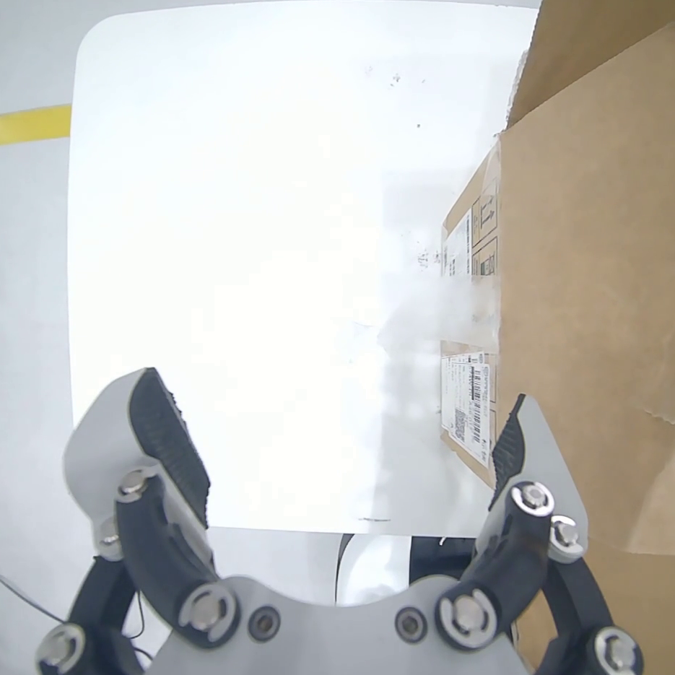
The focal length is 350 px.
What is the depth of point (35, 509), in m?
1.040
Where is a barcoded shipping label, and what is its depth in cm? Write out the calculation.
Location: (466, 378)
Opposite edges: (465, 354), (465, 450)
Span in pixels = 450 − 354 = 96 px
Actual span ≈ 8.1 cm
Depth = focal length × actual span / span in pixels = 350 × 8.1 / 96 = 29.5 cm
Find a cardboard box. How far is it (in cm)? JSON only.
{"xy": [646, 331], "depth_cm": 13.6}
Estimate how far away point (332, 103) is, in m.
0.363
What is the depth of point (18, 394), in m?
1.015
